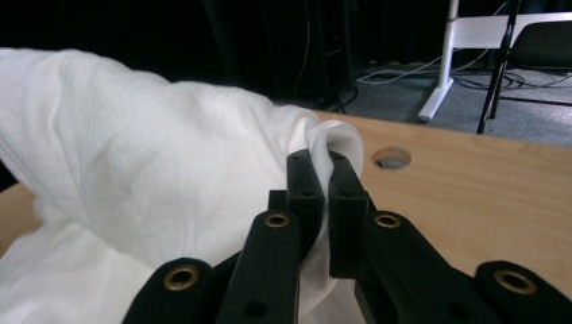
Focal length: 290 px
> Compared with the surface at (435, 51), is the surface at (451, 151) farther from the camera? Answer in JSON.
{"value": false}
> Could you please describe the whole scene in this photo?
A black gripper is pinching a fold of white fabric above a light wooden tabletop that has a round hole in it. In the background there is a grey floor with some cables lying on it, along with a white metal leg and part of a black chair. The area behind the table on the left is very dark.
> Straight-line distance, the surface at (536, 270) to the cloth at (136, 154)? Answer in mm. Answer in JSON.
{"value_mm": 309}
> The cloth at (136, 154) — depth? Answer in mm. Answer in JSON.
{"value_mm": 170}
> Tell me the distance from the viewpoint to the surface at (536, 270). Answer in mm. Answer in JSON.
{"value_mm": 234}
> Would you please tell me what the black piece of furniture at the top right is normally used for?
It appears to be a chair, which is normally used for sitting on.
